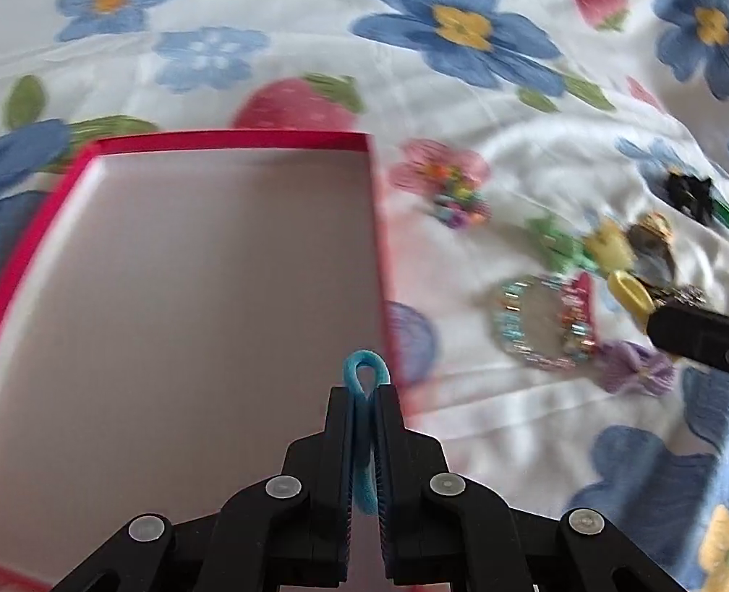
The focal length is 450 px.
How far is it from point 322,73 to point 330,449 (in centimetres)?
37.9

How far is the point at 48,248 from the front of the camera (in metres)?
0.232

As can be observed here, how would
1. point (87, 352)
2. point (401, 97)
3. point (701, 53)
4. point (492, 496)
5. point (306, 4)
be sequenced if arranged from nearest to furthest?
point (492, 496)
point (87, 352)
point (401, 97)
point (306, 4)
point (701, 53)

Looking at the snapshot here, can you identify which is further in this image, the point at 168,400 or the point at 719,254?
the point at 719,254

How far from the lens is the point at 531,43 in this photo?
49.9 cm

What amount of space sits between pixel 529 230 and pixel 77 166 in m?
0.324

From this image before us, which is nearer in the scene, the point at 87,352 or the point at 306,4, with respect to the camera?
the point at 87,352

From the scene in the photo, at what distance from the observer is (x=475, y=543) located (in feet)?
0.209

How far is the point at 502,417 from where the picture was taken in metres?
0.201

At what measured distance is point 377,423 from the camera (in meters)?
0.101

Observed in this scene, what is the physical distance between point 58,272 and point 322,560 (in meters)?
0.251

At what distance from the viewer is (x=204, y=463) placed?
0.573 ft

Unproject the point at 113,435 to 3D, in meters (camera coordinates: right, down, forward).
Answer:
(-0.115, 0.065, 0.175)

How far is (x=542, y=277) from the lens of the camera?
0.880 feet

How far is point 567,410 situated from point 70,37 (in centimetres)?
55.6

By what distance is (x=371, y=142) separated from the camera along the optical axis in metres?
0.290

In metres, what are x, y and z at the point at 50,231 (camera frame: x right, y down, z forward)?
(-0.202, -0.040, 0.235)

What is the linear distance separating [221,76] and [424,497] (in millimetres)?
414

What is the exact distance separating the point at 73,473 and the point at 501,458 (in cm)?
19.5

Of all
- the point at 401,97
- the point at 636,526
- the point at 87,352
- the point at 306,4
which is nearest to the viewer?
the point at 636,526

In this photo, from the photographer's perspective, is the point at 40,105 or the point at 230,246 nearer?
the point at 230,246

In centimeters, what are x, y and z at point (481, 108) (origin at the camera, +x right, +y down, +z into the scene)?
(10.9, -17.4, 38.1)

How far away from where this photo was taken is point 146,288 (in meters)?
0.231
